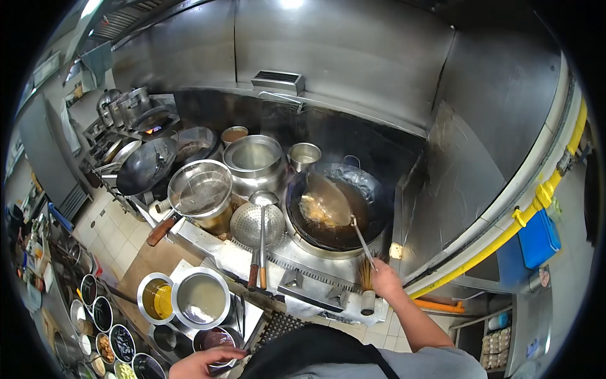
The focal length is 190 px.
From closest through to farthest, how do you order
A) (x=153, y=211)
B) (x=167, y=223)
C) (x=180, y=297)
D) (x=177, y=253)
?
1. (x=167, y=223)
2. (x=180, y=297)
3. (x=153, y=211)
4. (x=177, y=253)

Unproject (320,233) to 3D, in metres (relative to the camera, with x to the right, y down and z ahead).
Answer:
(0.066, 0.142, 0.754)

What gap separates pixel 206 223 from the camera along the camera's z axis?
0.716m

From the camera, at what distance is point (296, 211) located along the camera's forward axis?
31.23 inches

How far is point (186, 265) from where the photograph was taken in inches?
35.52

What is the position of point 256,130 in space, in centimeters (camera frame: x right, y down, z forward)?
(-28.3, -39.9, 109.2)

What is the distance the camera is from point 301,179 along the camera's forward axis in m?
0.867

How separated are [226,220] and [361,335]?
4.008 ft

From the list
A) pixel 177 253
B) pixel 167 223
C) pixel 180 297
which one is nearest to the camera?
pixel 167 223

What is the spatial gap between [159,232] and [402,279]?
0.912 m

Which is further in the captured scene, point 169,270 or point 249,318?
point 169,270

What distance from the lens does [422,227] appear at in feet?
2.129

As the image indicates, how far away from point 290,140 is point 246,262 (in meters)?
0.702

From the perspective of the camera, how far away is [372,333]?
3.669 ft

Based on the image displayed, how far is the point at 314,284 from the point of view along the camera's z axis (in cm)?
65.1

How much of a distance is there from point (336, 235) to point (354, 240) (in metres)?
0.076

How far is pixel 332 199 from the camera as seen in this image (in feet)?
2.564

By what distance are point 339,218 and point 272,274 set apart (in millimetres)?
336

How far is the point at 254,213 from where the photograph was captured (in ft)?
2.876

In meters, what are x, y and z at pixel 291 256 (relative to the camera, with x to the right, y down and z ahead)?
(-0.052, 0.252, 0.802)

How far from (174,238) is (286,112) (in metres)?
0.943

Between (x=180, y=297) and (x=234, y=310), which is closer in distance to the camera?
(x=180, y=297)

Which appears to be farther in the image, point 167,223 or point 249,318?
point 249,318
